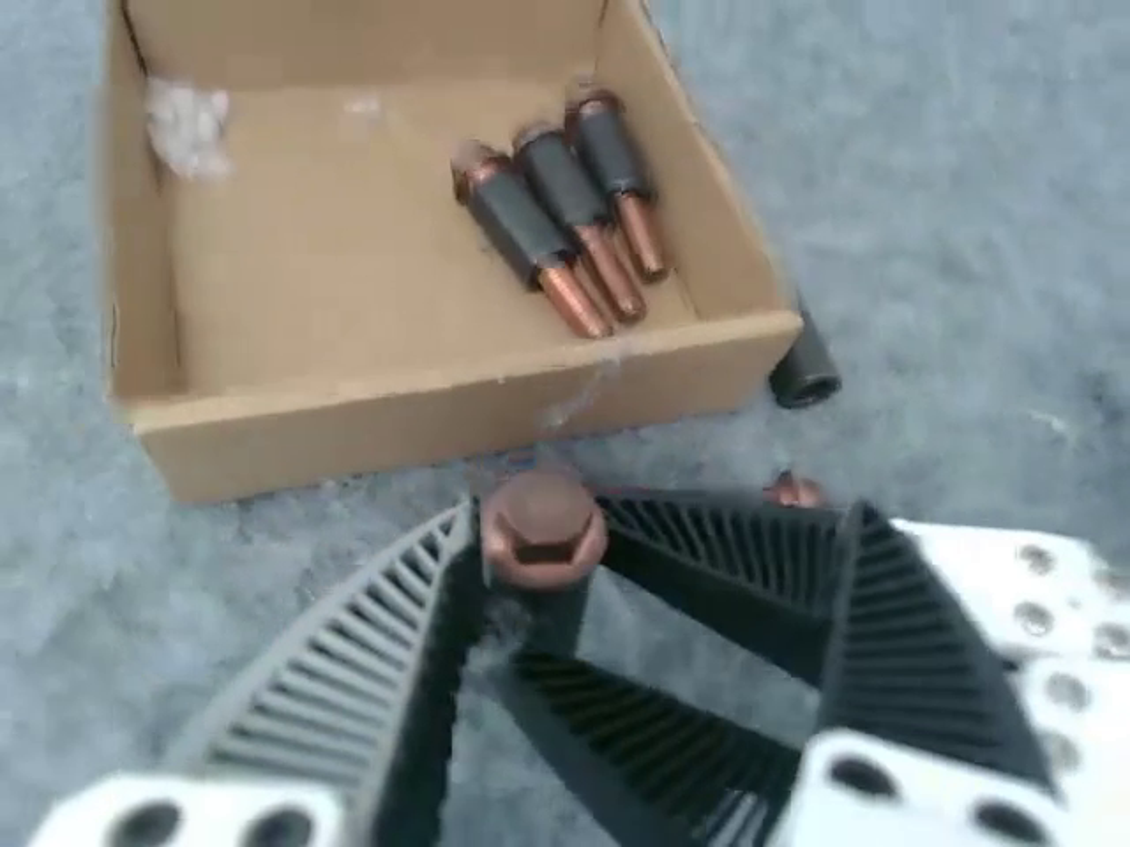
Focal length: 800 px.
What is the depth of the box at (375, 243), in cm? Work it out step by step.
Real size: about 15.1 cm
Opposite edges: (104, 253), (760, 231)
Size in the image = sqrt((760 - 104)^2 + (253 - 231)^2) = 656 px
Depth = focal length * real size / size in the image = 800 * 15.1 / 656 = 18.4 cm
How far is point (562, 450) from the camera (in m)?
0.204
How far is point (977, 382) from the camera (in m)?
0.235
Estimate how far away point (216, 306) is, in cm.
21.0
